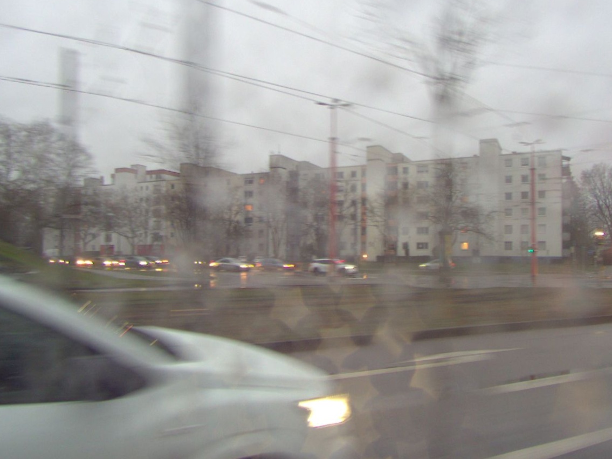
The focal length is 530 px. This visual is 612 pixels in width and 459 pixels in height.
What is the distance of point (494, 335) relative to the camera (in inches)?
377

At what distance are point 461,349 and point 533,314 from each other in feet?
14.4

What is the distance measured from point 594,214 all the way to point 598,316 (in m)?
23.0

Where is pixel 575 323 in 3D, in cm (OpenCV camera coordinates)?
(571, 193, 1138)

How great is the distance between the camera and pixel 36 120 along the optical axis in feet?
143

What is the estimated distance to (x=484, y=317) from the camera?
10.9 m

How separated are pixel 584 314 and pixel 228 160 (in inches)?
560

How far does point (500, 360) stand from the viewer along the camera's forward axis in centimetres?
741

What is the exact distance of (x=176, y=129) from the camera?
67.2ft

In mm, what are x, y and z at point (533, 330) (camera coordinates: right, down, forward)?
(4498, 1943, 10635)

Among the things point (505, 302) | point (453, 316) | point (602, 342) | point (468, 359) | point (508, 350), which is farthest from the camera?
point (505, 302)

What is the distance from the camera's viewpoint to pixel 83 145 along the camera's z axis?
43.8m

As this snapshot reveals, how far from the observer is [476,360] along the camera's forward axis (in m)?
7.49

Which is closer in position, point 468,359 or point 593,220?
point 468,359

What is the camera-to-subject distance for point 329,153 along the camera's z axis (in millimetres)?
39236

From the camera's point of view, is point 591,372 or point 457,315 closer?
point 591,372

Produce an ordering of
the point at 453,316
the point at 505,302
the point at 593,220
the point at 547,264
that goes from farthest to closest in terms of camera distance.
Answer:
1. the point at 547,264
2. the point at 593,220
3. the point at 505,302
4. the point at 453,316

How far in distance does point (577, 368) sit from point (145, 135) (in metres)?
17.6

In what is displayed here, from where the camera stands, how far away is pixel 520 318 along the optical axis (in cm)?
1103

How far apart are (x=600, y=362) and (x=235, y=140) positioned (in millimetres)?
16966

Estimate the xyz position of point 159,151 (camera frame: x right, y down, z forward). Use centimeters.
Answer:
(-597, -305, 2157)

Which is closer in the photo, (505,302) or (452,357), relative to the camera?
(452,357)

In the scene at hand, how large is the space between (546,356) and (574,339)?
1.63 metres
